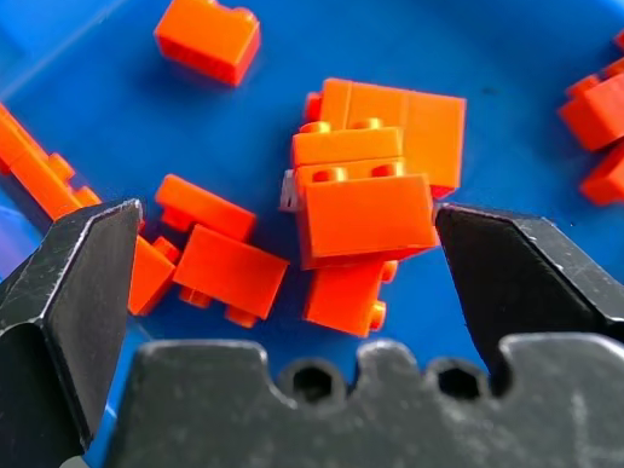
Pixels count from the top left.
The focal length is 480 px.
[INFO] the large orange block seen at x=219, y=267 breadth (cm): 1.8
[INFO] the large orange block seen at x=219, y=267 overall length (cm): 3.0
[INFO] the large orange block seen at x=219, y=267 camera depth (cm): 14.1
